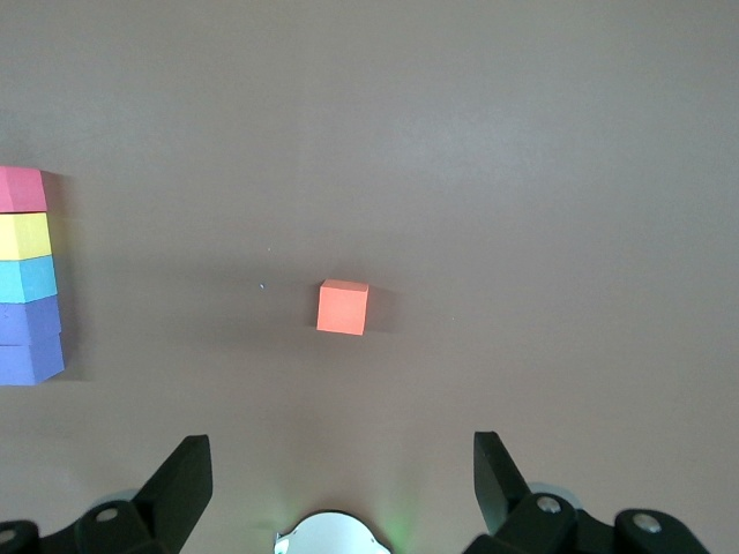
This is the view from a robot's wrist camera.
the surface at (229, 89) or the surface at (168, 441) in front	surface at (229, 89)
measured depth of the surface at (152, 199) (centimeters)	64
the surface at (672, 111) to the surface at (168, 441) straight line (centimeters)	88
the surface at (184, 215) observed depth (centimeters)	64
